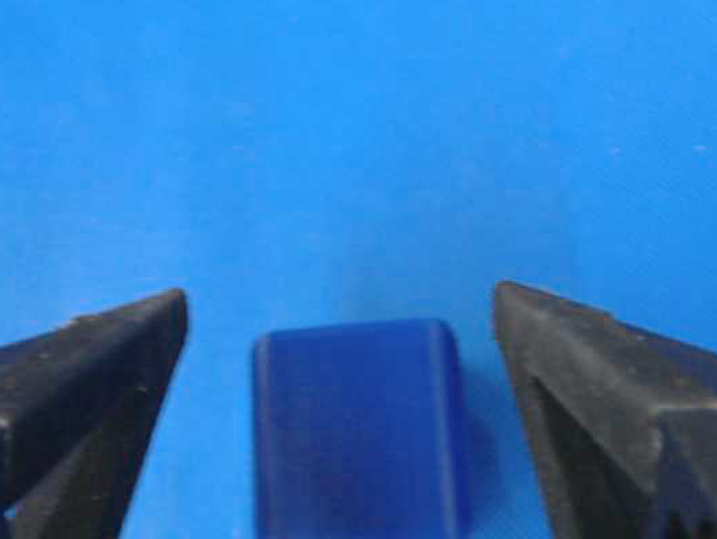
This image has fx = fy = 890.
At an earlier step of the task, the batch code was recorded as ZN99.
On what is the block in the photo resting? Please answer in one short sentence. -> The block is resting on a blue surface.
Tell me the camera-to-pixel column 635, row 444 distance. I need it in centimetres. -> 9.8
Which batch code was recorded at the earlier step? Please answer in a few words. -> ZN99
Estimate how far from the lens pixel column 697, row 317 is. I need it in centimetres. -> 19.9
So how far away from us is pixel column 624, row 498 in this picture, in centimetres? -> 12.2
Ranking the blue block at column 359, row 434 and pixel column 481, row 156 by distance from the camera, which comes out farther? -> pixel column 481, row 156
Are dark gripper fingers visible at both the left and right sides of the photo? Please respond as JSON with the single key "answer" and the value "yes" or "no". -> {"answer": "yes"}
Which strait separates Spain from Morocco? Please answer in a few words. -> The Strait of Gibraltar
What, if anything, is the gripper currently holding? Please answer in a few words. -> Nothing
